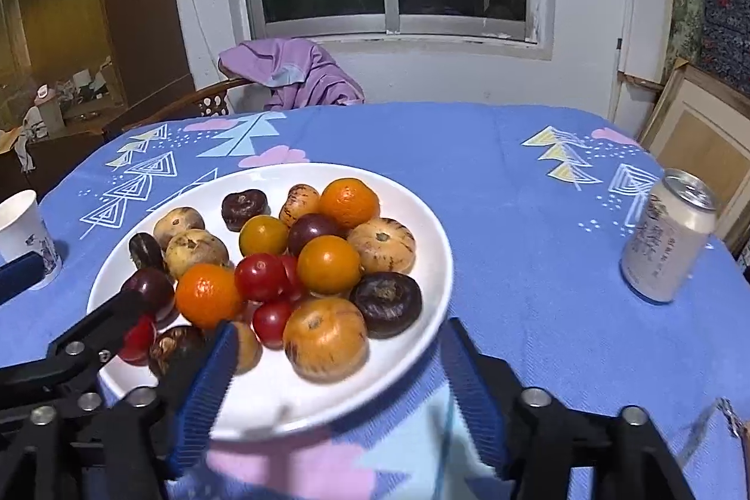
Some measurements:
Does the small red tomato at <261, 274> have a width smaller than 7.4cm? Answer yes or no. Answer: Yes
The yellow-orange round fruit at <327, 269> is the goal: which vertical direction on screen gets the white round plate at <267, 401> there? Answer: Up
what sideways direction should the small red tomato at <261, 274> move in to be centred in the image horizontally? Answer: Right
